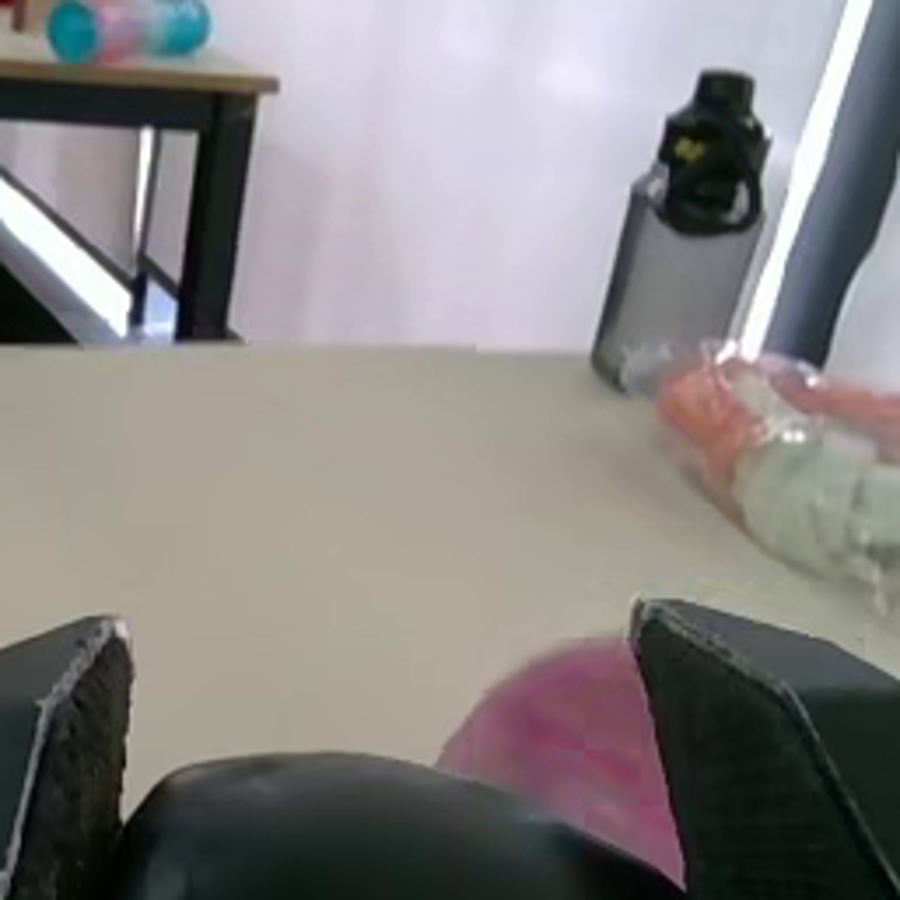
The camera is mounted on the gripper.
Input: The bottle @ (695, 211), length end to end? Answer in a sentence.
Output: The longest visible dimension of the bottle @ (695, 211) is 178 millimeters.
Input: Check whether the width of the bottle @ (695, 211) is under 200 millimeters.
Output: yes
